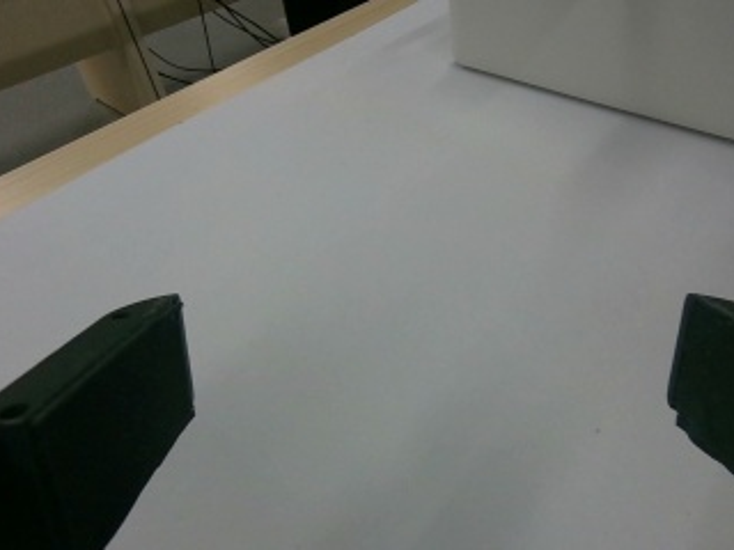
please estimate depth for point (219, 211) Roughly 31.1 cm from the viewpoint.
please estimate depth for point (680, 438) Roughly 18.4 cm from the viewpoint.
please estimate depth for point (606, 138) Roughly 32.7 cm from the viewpoint.
